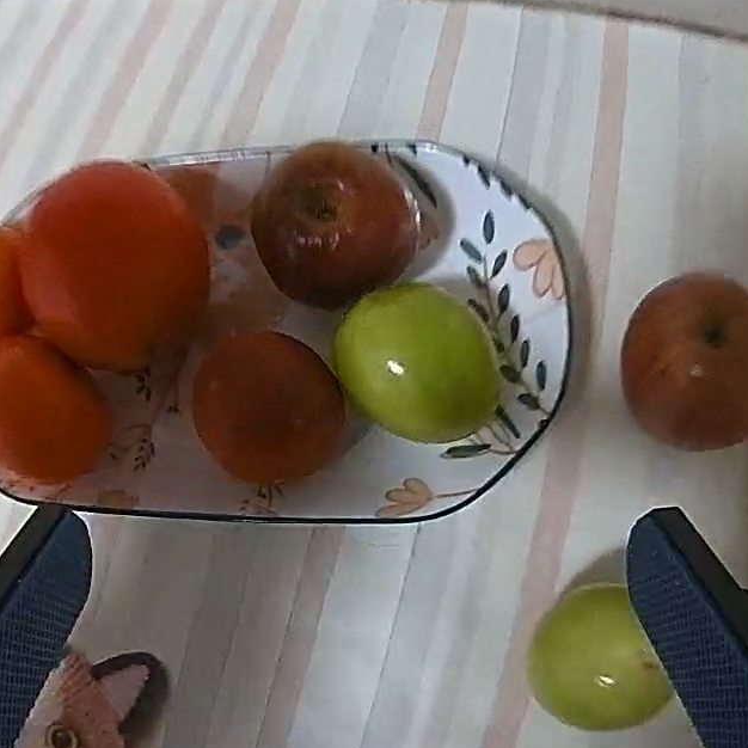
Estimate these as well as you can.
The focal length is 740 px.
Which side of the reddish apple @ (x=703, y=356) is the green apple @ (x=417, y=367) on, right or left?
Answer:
Left
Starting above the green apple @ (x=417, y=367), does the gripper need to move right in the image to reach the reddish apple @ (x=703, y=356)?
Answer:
Yes
